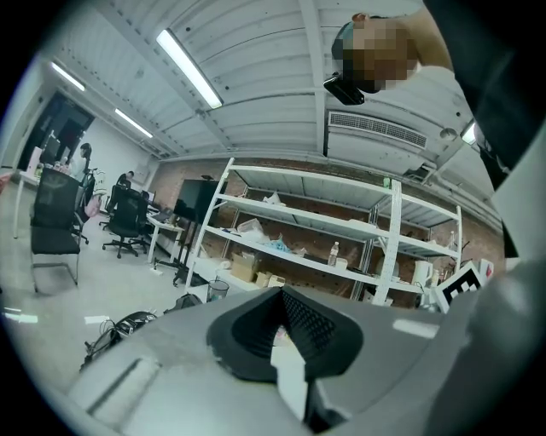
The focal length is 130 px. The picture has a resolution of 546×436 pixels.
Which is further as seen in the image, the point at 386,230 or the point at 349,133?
the point at 386,230

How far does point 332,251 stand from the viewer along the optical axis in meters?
1.052

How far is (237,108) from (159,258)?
2958mm

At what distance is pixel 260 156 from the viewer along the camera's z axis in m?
2.099

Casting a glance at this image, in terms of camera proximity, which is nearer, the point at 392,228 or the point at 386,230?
the point at 392,228

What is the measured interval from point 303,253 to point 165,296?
1.678 m

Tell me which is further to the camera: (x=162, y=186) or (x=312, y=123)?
(x=162, y=186)

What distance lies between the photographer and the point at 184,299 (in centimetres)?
111.1

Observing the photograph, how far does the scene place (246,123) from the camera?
1.808 metres

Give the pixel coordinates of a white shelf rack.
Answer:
(341, 230)

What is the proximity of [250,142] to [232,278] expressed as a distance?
7.806ft

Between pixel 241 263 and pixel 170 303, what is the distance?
0.983 meters

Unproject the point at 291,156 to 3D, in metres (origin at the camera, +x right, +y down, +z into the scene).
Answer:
(0.252, -1.010, 1.889)

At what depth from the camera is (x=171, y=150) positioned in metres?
3.057

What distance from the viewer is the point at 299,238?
65.10 inches

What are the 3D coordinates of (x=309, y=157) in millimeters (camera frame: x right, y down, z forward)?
(503, -939, 1759)

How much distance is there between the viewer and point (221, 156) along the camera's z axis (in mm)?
2354

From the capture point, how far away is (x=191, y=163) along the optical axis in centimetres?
276.0
